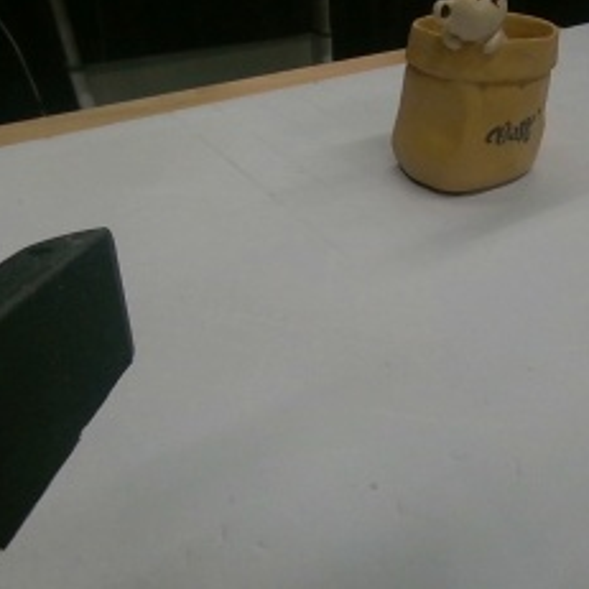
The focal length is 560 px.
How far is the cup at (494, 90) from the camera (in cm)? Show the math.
Physical span: about 7.4 cm
Endpoints: (404, 74), (544, 100)
Span in pixels = sqrt((544 - 404)^2 + (100 - 74)^2) = 142 px
Depth = focal length * physical span / span in pixels = 560 * 7.4 / 142 = 29.2 cm
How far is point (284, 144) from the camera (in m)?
0.353
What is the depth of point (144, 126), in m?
0.372
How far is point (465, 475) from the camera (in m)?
0.162
